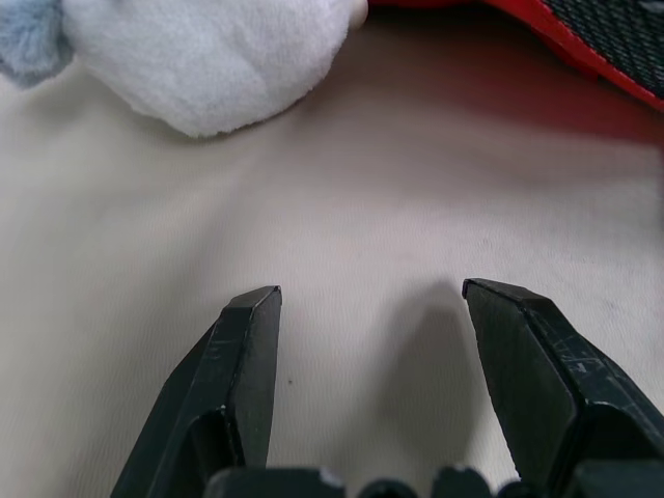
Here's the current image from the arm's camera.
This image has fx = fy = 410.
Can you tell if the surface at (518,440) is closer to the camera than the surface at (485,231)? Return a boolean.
true
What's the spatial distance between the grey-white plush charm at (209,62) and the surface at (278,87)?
23 mm
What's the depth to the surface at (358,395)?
100 mm
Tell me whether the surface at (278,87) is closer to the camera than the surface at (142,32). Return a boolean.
false
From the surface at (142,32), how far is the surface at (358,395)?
108 mm
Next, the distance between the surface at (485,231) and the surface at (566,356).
62 mm
